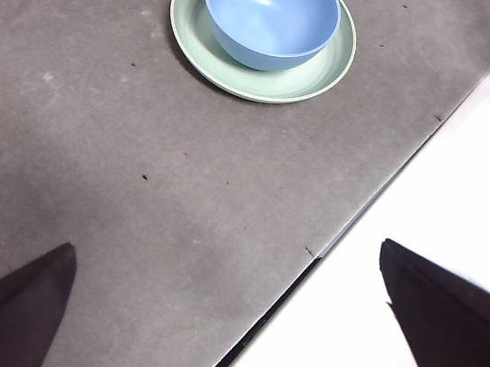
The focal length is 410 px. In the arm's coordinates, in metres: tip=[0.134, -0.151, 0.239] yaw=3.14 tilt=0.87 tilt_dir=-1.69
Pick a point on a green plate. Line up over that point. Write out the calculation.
Green plate: pixel (296, 84)
Going straight down, the gripper lands at: (191, 332)
Error right in the image: about 0.100 m
Error up in the image: about 0.237 m
Image right, in the arm's axes = (cos(yaw), sin(yaw)) = (cos(3.14), sin(3.14)) = (-1.000, 0.002)
Image up, in the arm's axes = (-sin(yaw), cos(yaw)) = (-0.002, -1.000)
Move = error right * image right + error up * image up = 0.100 * (-1.000, 0.002) + 0.237 * (-0.002, -1.000) = (-0.100, -0.237) m
New position = tip + move = (0.134, -0.151) + (-0.100, -0.237) = (0.034, -0.388) m
Distance to move = sqrt((-0.100)^2 + (-0.237)^2) = 0.257 m
Already lined up (within 0.02 m)? 0.257 >= 0.02, so no
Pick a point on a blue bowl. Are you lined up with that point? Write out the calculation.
Blue bowl: pixel (273, 10)
Going straight down, the gripper lands at: (191, 332)
Error right in the image: about 0.078 m
Error up in the image: about 0.333 m
Image right, in the arm's axes = (cos(yaw), sin(yaw)) = (cos(3.14), sin(3.14)) = (-1.000, 0.002)
Image up, in the arm's axes = (-sin(yaw), cos(yaw)) = (-0.002, -1.000)
Move = error right * image right + error up * image up = 0.078 * (-1.000, 0.002) + 0.333 * (-0.002, -1.000) = (-0.079, -0.333) m
New position = tip + move = (0.134, -0.151) + (-0.079, -0.333) = (0.055, -0.484) m
Distance to move = sqrt((-0.079)^2 + (-0.333)^2) = 0.342 m
Lined up (within 0.02 m)? 0.342 >= 0.02, so no
